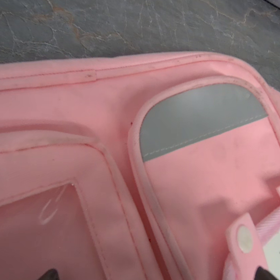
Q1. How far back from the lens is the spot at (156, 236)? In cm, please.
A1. 10.8 cm

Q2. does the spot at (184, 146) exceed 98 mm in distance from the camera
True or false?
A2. true

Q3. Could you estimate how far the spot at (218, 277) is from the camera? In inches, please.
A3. 4.3 in

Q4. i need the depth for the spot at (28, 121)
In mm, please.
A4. 111 mm

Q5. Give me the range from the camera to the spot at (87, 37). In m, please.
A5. 0.200 m

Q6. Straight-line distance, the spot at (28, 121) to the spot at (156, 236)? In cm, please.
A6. 7.9 cm

